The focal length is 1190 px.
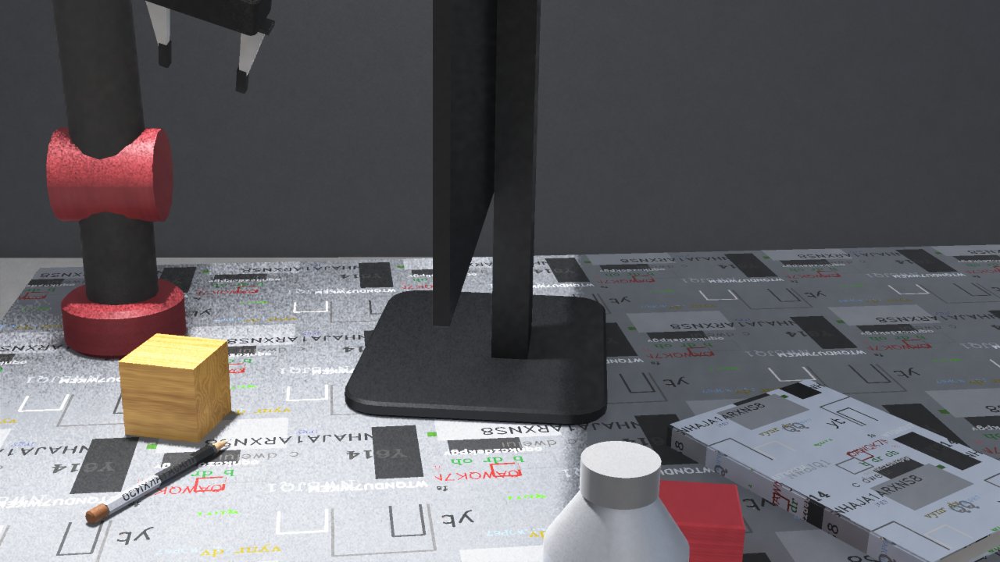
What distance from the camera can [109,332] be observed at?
2.699 ft

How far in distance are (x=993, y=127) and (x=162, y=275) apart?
293.3cm

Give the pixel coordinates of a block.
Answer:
(706, 518)

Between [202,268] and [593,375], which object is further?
[202,268]

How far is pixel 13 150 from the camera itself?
321.8 cm

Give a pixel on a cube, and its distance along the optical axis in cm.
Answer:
(175, 387), 70.4 cm

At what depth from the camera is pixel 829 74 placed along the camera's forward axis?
329.3 cm

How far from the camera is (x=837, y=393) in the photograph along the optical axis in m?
0.766

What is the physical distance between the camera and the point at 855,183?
3.400 meters

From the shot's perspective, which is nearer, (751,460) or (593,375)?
(751,460)

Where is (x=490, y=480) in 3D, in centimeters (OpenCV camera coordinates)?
(-0.6, 11.3, 67.5)

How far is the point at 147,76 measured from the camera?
3.178 m

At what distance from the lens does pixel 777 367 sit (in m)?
0.840

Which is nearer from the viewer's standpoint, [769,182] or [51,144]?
[51,144]

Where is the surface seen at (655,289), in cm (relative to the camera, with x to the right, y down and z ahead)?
(13.0, 0.7, 99.7)

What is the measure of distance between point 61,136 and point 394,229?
2.548 meters

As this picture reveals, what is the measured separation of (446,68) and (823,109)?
297.6 cm

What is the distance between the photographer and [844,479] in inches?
25.77

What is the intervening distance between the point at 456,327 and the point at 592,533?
447mm
